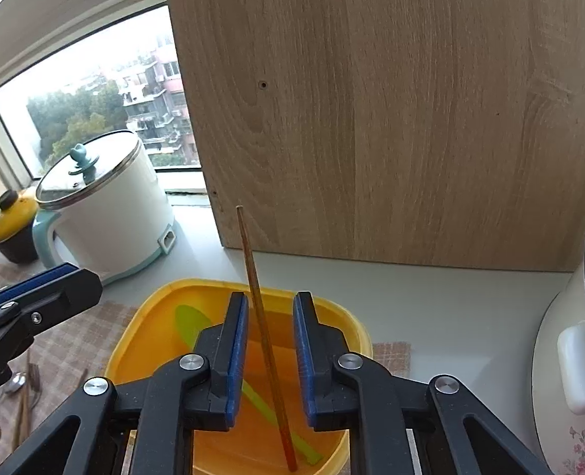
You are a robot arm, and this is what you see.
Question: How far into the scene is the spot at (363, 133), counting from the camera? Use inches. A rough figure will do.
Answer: 11

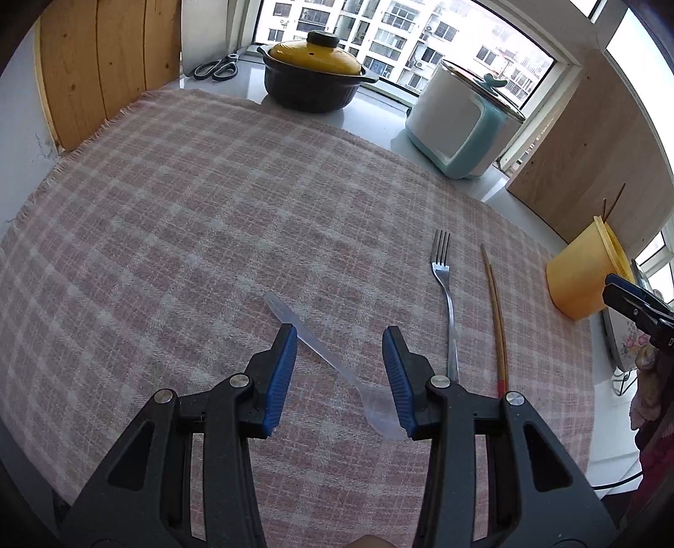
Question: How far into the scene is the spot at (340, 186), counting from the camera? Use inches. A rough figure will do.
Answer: 11

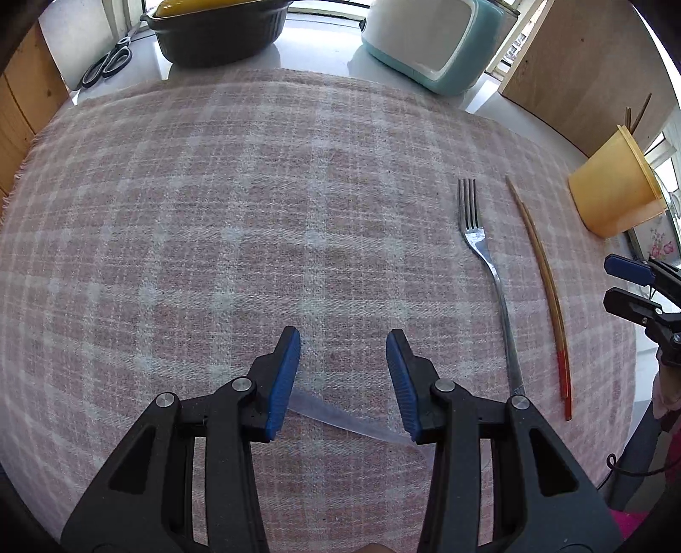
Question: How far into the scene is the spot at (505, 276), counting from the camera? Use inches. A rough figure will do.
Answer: 7

